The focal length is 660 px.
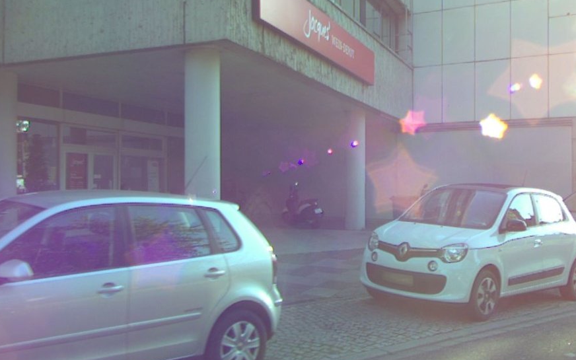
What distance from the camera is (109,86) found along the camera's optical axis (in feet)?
50.0

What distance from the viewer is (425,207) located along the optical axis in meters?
8.77

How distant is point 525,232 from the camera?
846 centimetres

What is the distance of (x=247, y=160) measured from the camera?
27.3 m

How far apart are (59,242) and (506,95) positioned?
19786mm

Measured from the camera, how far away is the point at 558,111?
2201cm

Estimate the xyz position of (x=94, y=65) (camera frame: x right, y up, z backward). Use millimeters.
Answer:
(-3778, 2161, -12503)

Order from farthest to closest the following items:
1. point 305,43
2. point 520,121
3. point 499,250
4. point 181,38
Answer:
point 520,121 → point 305,43 → point 181,38 → point 499,250

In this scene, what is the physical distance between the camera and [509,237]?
323 inches

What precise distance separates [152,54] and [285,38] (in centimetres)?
257

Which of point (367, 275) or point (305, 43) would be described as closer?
point (367, 275)

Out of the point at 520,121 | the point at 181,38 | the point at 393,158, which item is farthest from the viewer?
the point at 393,158

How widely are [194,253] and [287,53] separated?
8.20 meters

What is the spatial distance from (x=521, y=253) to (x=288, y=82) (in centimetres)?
784

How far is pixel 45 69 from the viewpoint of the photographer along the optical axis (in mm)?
12799

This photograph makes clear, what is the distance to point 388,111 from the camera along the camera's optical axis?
69.7 ft

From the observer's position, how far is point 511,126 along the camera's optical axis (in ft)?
73.8

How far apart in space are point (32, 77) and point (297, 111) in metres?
9.22

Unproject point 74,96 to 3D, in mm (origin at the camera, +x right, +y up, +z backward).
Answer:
(-5293, 2005, -15871)

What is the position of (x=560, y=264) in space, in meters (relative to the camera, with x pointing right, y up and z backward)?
(3.60, -1.08, -9.05)

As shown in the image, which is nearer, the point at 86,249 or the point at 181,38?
the point at 86,249

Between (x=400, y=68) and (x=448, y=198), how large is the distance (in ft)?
45.6

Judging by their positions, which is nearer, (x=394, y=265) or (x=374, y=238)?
(x=394, y=265)
